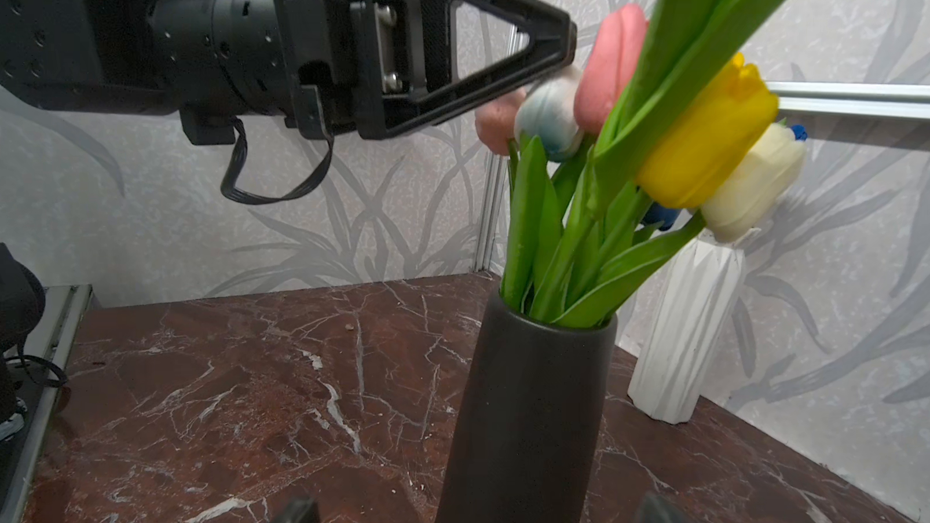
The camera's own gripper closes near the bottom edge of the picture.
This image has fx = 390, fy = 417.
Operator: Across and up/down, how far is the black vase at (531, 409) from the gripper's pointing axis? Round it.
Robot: right 1 inch, down 2 inches
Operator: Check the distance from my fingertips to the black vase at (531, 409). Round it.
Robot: 4 inches
